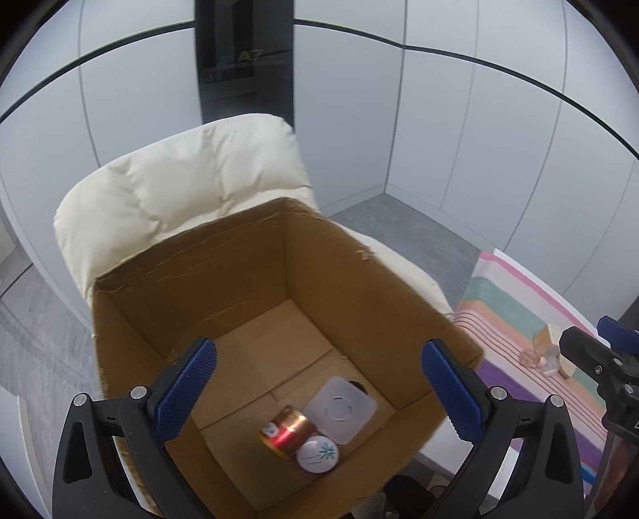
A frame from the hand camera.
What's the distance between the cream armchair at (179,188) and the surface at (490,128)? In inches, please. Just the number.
52.0
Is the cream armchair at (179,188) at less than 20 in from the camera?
yep
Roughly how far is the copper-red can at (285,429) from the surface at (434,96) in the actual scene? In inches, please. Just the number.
59.3
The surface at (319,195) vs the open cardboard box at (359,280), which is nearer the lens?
open cardboard box at (359,280)
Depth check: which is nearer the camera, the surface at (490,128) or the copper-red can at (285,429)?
copper-red can at (285,429)
